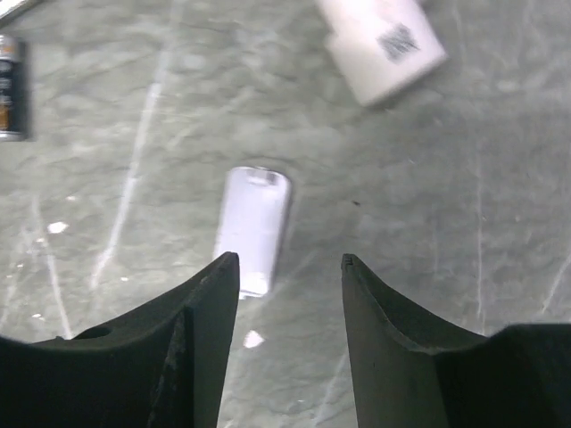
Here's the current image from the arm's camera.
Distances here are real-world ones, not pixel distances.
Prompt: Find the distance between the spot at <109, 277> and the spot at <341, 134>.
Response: 12.9 cm

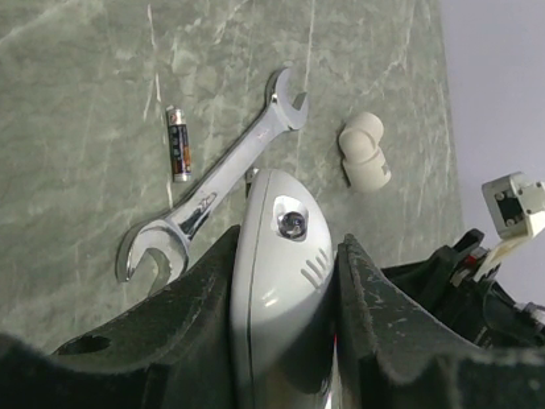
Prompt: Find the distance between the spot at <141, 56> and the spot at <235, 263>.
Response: 23.6 cm

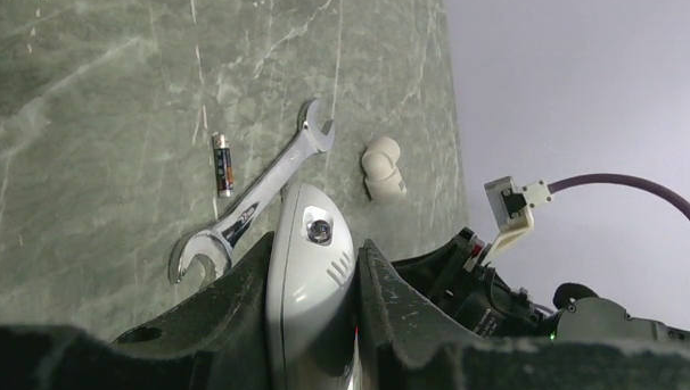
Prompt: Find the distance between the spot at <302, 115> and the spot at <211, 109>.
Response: 10.6 cm

